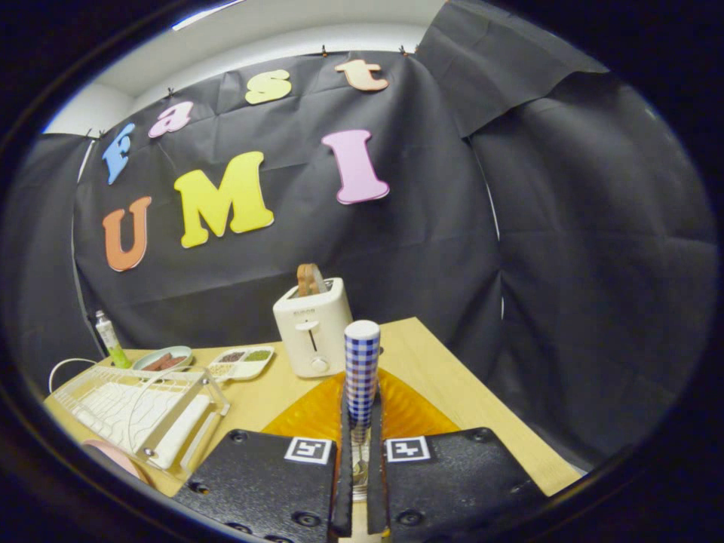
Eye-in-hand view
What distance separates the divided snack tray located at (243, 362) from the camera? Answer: Estimated at 465 mm.
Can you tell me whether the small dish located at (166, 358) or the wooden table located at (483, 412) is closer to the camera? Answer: The closer one is the wooden table.
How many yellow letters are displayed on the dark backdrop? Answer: Two letters
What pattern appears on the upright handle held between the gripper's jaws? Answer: A blue and white checkered pattern
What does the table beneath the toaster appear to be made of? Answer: The table appears to be made of light-coloured wood.
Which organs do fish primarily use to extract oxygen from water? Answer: Their gills
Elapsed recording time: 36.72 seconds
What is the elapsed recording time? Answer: The elapsed recording time is 36.72 seconds.
